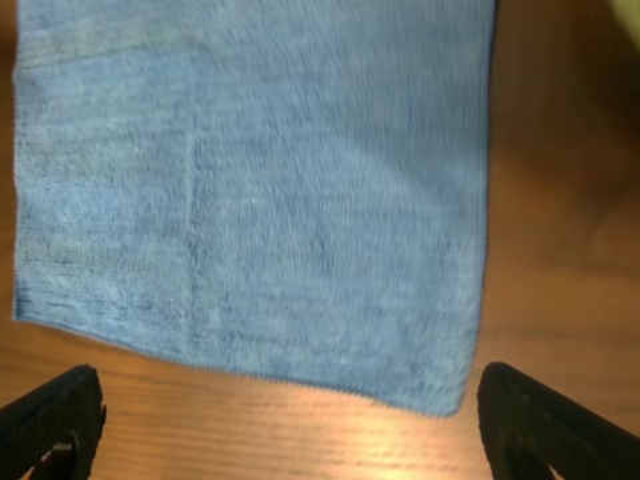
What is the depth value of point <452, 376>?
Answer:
194 millimeters.
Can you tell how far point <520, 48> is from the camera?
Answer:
180 millimeters.
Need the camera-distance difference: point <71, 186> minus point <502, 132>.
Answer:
84 millimeters.
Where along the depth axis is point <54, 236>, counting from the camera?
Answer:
275 millimeters.
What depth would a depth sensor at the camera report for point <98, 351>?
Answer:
265 millimeters.
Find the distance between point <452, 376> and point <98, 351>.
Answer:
212 millimeters.
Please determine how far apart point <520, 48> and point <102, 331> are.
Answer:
271 millimeters.
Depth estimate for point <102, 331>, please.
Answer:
264 millimeters.
